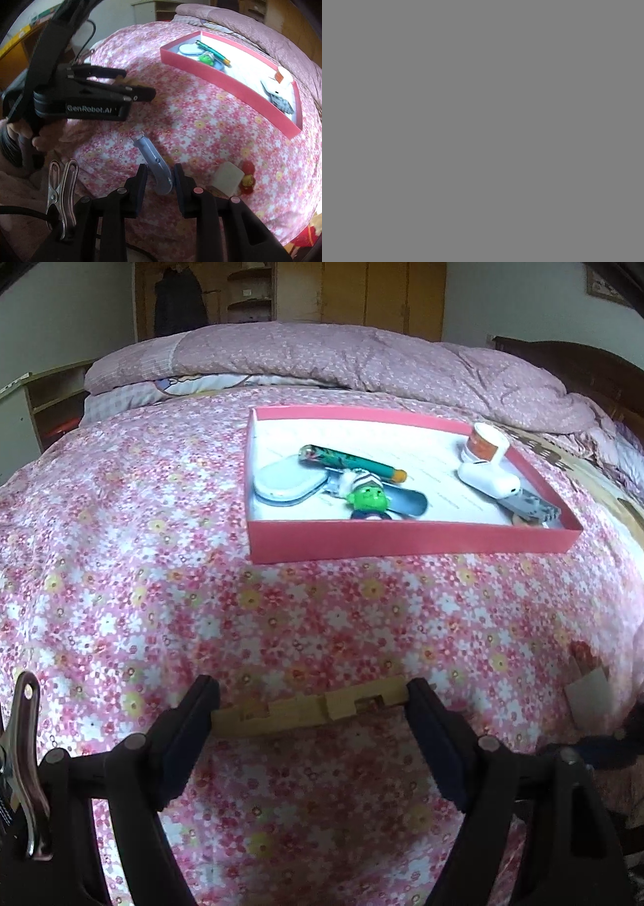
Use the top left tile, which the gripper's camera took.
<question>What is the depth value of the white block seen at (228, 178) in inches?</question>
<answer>3.8</answer>
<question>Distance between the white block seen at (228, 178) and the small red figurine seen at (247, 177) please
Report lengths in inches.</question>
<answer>1.2</answer>
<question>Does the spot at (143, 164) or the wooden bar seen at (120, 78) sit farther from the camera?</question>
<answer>wooden bar seen at (120, 78)</answer>
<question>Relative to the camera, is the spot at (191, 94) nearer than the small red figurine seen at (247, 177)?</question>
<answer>No.</answer>
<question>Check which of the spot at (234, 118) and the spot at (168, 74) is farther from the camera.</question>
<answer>spot at (168, 74)</answer>
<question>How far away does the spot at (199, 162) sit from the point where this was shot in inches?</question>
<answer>5.1</answer>
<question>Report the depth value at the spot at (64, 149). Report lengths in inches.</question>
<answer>5.9</answer>
